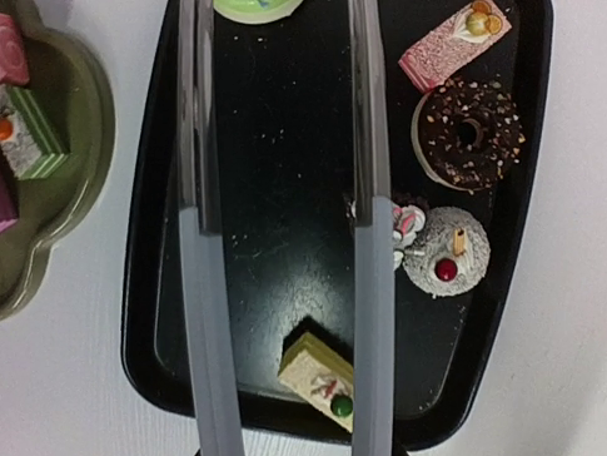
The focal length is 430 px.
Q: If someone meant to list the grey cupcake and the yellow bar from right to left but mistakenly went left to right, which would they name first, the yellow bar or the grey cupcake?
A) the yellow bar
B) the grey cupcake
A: A
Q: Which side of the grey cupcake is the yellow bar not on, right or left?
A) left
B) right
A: B
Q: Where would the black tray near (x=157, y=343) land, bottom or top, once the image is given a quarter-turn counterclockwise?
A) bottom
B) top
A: A
